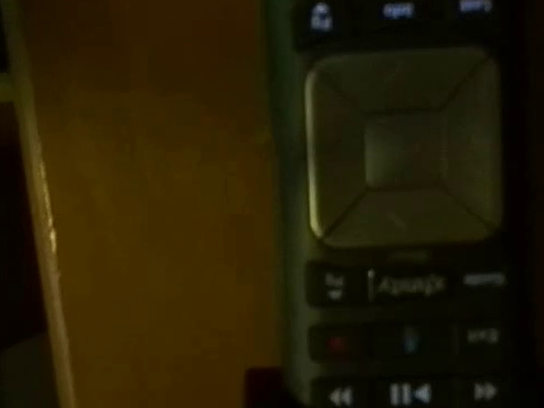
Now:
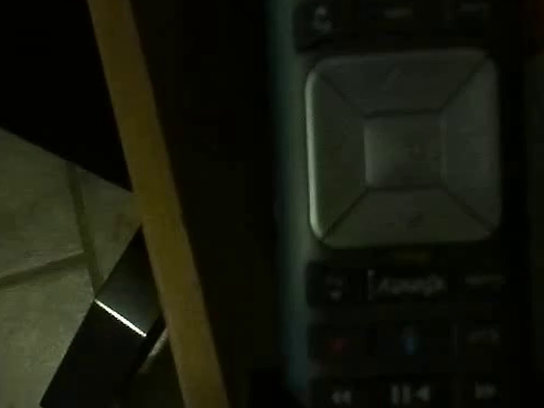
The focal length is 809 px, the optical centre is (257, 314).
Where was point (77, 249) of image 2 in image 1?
out of view
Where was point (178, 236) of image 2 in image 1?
out of view
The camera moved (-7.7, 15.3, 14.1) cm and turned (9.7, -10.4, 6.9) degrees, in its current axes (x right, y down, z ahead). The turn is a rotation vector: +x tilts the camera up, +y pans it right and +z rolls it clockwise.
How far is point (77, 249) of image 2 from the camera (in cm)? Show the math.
Match in image 1: out of view, so can't triangulate
Depth by eye: about 100.6 cm
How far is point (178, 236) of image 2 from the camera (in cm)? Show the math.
Match in image 1: out of view, so can't triangulate
Depth by eye: about 18.4 cm
